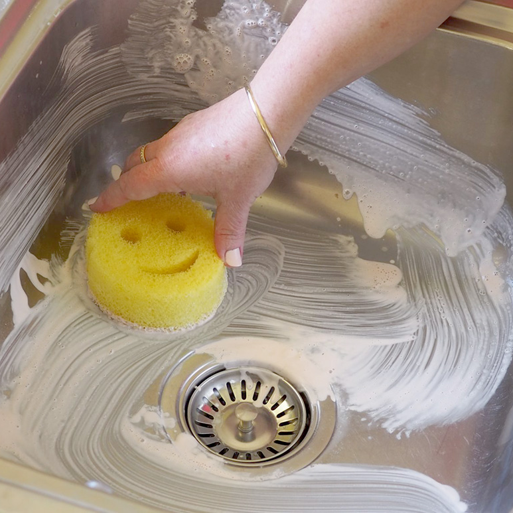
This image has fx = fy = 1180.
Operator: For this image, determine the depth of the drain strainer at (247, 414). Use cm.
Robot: 79.5 cm.
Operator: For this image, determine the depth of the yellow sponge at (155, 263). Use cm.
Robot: 80.1 cm.
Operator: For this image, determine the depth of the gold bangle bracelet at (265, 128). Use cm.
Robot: 75.8 cm.
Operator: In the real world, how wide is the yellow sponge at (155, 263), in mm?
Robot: 103 mm.
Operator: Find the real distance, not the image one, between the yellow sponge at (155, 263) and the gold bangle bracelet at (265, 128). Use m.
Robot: 0.120 m.
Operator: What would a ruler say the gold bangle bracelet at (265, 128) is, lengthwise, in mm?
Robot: 59 mm.
